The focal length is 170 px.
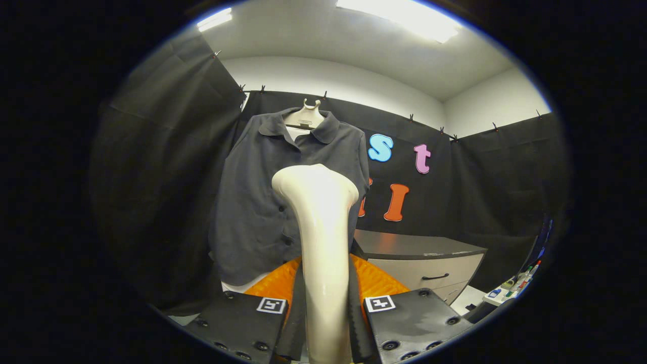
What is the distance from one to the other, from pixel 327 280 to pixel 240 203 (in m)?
0.41

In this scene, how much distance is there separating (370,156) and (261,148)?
3.034 ft

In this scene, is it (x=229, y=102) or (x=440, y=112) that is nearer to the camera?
(x=229, y=102)

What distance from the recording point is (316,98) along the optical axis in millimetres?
1306

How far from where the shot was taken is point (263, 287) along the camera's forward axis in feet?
0.27

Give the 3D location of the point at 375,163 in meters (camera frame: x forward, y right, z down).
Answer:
(1.215, 0.359, -0.220)

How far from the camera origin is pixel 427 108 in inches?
82.10

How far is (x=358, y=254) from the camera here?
15.45 inches

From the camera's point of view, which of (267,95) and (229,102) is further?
(267,95)

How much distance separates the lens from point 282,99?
1285 millimetres

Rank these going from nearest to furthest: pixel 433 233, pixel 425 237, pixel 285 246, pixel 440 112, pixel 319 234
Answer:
pixel 319 234, pixel 285 246, pixel 425 237, pixel 433 233, pixel 440 112

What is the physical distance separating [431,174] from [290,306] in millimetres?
1525

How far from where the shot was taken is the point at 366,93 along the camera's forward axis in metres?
1.97

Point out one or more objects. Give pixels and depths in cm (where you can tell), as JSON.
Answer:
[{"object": "cream garment steamer", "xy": [323, 242], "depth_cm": 11.2}, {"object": "pale hanger", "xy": [305, 115]}, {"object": "dark grey shirt", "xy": [263, 202], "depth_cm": 43.9}, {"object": "low cabinet", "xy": [425, 262], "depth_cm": 38.2}]

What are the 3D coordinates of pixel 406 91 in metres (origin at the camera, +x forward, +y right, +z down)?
(2.096, 1.321, -1.875)

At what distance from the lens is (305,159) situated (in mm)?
481

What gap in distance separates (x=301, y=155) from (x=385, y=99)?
225.3cm

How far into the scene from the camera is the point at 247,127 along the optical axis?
1.615 ft
